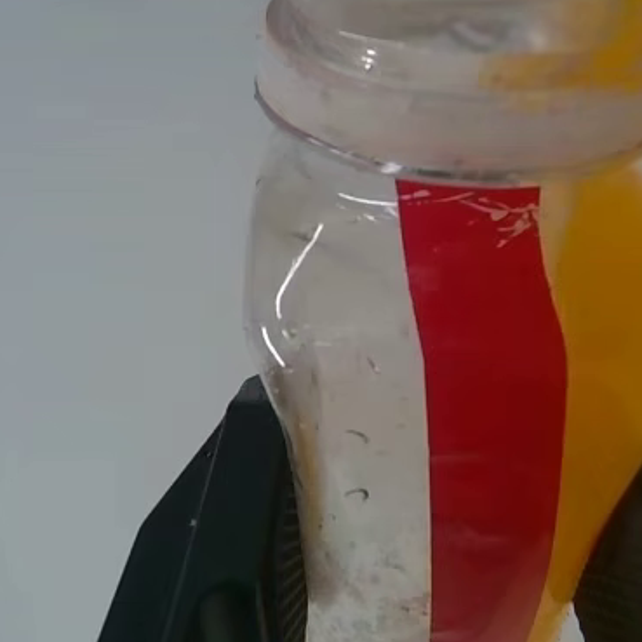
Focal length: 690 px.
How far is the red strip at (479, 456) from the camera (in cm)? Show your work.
Physical span ≈ 1.2 cm
Edges: (431, 458), (561, 454)
Span in the image = √((561 − 431)² + (458 − 454)²) = 130 px
Distance = focal length × physical span ÷ span in the image = 690 × 1.2 ÷ 130 = 6.4 cm
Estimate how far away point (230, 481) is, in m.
0.07
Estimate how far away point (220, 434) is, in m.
0.07
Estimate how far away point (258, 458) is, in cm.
7.1
